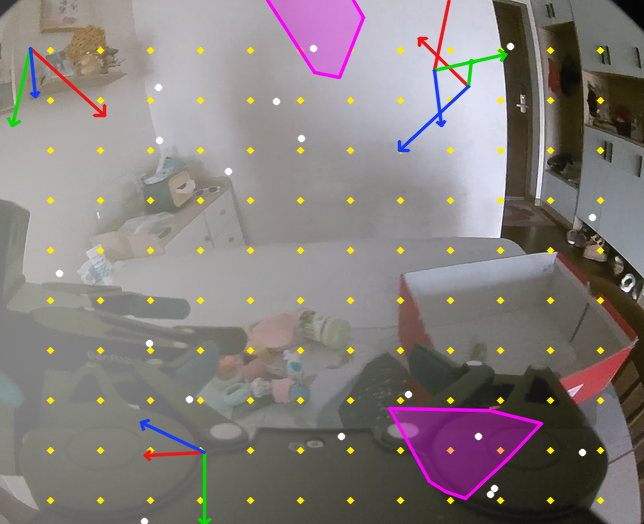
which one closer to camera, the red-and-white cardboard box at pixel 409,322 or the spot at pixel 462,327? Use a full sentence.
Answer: In the depth comparison of the red-and-white cardboard box at pixel 409,322 and the spot at pixel 462,327, the closer one is the red-and-white cardboard box at pixel 409,322.
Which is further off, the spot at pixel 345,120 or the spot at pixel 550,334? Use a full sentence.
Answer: From the camera's viewpoint, the farther of the spot at pixel 345,120 and the spot at pixel 550,334 is the spot at pixel 345,120.
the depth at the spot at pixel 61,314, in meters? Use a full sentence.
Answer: The distance between the lens and the spot at pixel 61,314 is 0.117 m.
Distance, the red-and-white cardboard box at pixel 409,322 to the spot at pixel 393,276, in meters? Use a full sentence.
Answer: The red-and-white cardboard box at pixel 409,322 and the spot at pixel 393,276 sit about 0.214 m from each other.
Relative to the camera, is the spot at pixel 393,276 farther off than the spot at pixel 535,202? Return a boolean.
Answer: false
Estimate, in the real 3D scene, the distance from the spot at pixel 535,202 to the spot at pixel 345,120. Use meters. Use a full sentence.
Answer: The distance of the spot at pixel 535,202 from the spot at pixel 345,120 is about 2.481 m.
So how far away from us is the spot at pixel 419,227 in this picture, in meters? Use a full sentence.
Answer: From where the picture was taken, the spot at pixel 419,227 is about 1.337 m away.
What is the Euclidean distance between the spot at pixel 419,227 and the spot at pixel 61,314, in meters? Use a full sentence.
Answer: As the crow flies, the spot at pixel 419,227 to the spot at pixel 61,314 is 1.395 m.
